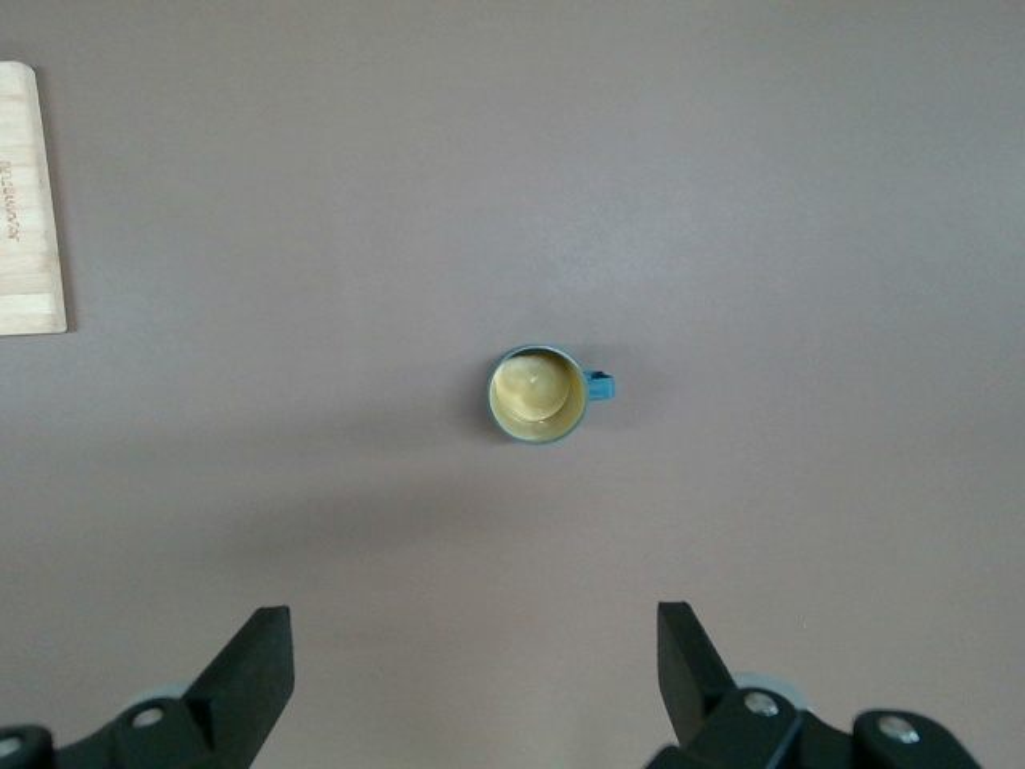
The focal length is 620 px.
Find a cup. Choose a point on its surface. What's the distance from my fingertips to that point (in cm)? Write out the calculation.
Where the fingertips would meet: at (475, 612), depth ~ 16.4 cm
Cup: at (542, 391), depth ~ 59.7 cm
Forward = object depth - fingertip depth = 59.7 - 16.4 = 43.3 cm
Right of the fingertips ~ 3.5 cm
Down from the fingertips ~ -5.5 cm
Total distance = sqrt(forward**2 + right**2 + down**2) = sqrt(43.3**2 + 3.5**2 + (-5.5)**2) = 43.8 cm
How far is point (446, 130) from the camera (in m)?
0.570
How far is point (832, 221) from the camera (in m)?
0.583
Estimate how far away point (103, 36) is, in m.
0.557
